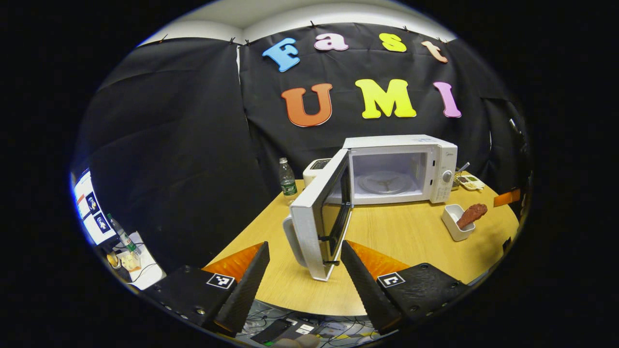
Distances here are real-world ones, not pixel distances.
As the crow flies, the spot at x=299, y=184 to the spot at x=275, y=155 is 0.280 m.
The distance separating the spot at x=196, y=82 and the spot at x=320, y=280 is roughly 1.072 m.
The spot at x=316, y=292 lies at roughly 0.235 m from the camera.
In this image, the depth of the spot at x=299, y=184 is roughly 0.816 m.
